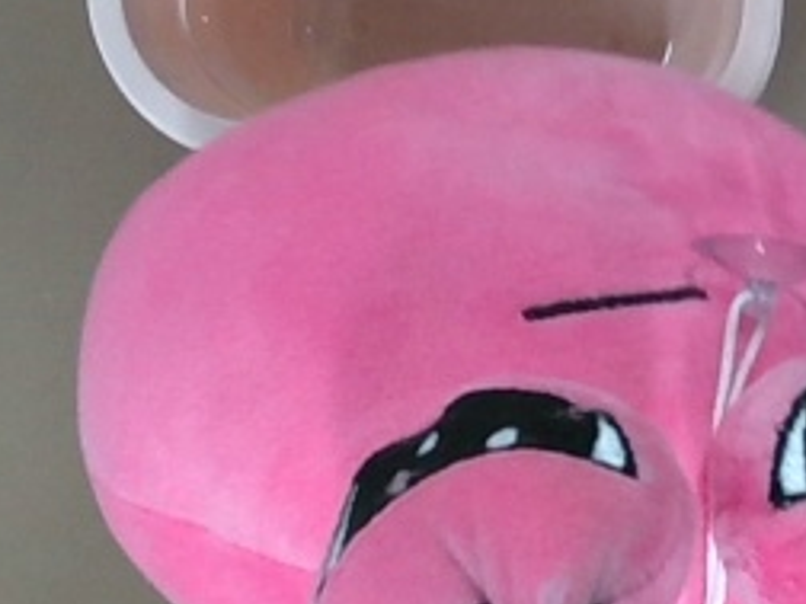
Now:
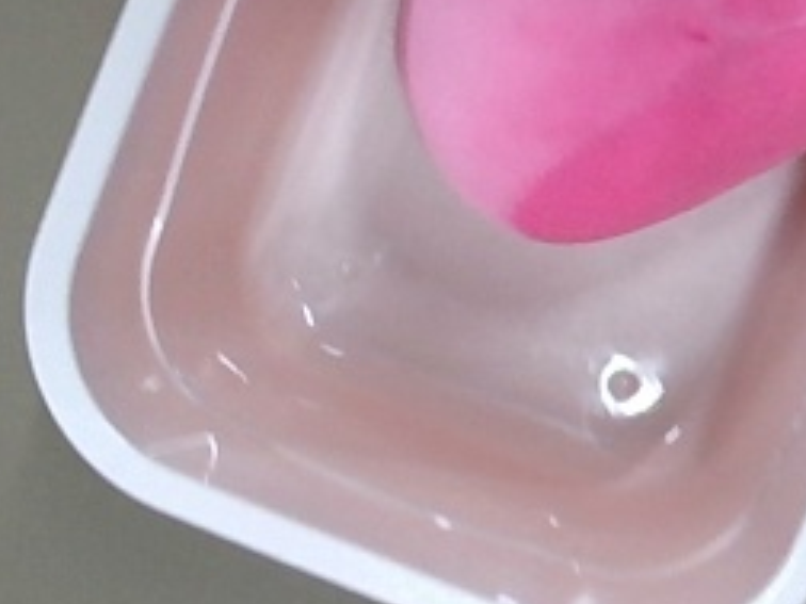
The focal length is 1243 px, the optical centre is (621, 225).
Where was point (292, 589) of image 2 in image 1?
hidden
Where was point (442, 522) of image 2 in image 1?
hidden
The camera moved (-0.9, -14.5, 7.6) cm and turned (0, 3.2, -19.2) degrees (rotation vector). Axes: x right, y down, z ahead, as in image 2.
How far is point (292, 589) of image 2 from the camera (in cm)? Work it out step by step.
In image 1: hidden, so can't triangulate
Estimated depth ≈ 47.7 cm
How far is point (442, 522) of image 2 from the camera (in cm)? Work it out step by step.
In image 1: hidden, so can't triangulate
Estimated depth ≈ 37.0 cm
